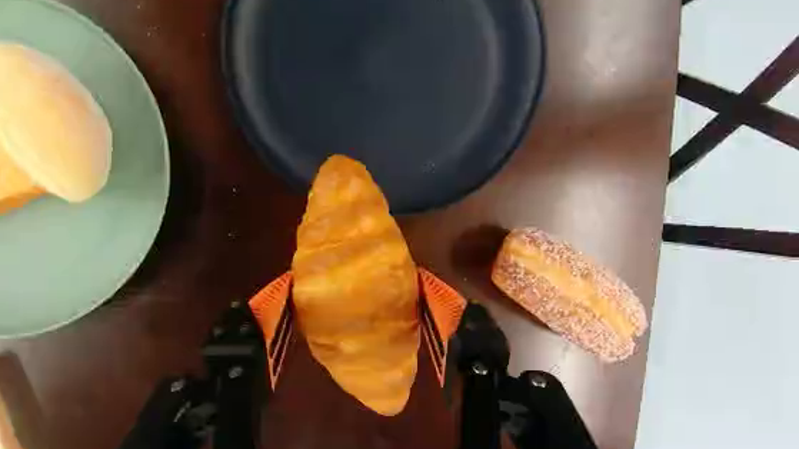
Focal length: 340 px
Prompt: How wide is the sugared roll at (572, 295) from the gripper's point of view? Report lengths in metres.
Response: 0.059

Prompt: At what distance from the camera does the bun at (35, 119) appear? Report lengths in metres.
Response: 0.210

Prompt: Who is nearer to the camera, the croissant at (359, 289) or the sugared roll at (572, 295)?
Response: croissant

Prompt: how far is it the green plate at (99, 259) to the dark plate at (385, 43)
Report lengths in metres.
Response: 0.287

